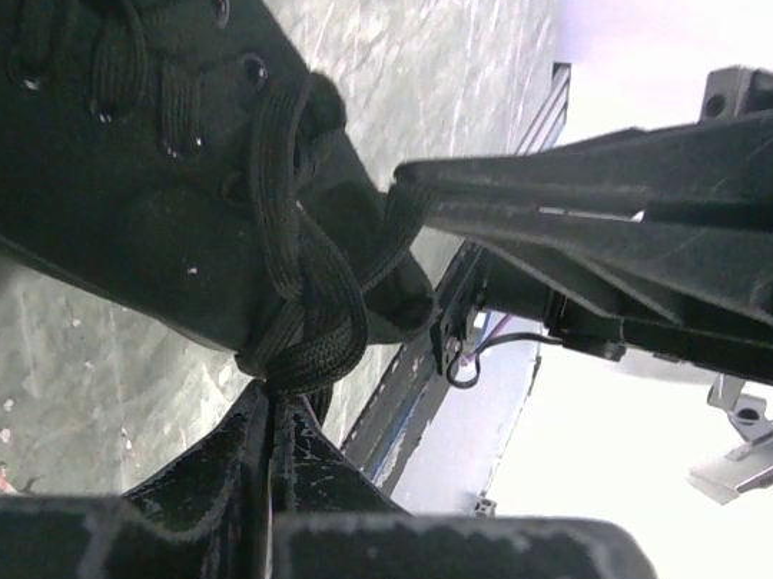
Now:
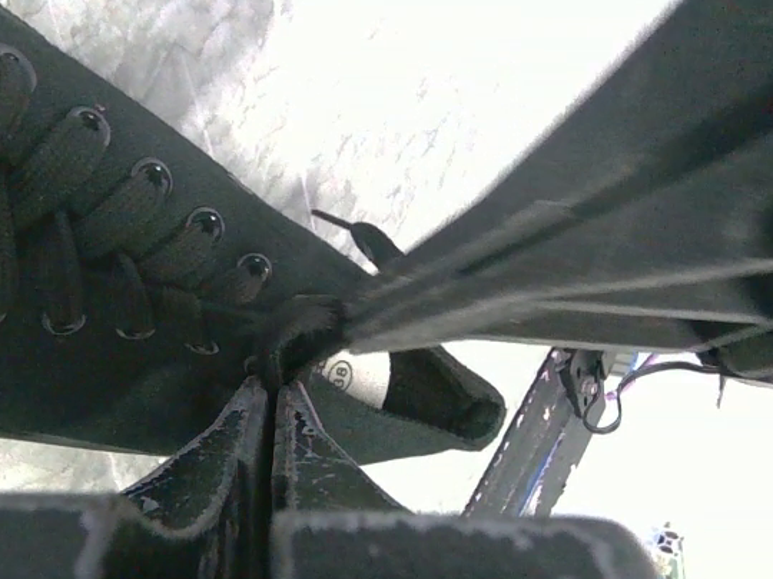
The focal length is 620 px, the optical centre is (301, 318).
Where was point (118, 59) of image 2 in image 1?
out of view
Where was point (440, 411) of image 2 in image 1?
[379, 297]
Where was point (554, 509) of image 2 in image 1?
[409, 460]
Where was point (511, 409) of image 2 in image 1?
[390, 353]
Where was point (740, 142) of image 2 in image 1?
moved
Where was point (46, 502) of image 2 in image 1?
on the gripper
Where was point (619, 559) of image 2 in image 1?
on the gripper
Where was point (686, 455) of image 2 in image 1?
[505, 432]
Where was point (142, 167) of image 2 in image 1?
out of view
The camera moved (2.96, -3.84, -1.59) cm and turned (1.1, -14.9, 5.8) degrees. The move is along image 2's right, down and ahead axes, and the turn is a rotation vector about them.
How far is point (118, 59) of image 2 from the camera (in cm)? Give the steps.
Same point in image 1: out of view, so can't triangulate
Depth ≈ 17.2 cm
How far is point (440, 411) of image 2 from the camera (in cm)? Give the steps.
Same point in image 1: (379, 297)
Lens distortion: small
Corrected for the turn = (379, 297) rotated by (-1.1, 14.9, -5.8) degrees = (550, 291)
Shift in y = 291 − 411 = -120 px
Pixels from centre = 291 − 318 = -27 px
Depth = (focal length × move down − pixels from centre × move ahead) / shift = (620 × (-3.84) − (-27) × (-1.59)) / (-120) = (-2380.8 − 42.93) / (-120) = -2423.73 / (-120) = 20.2 cm
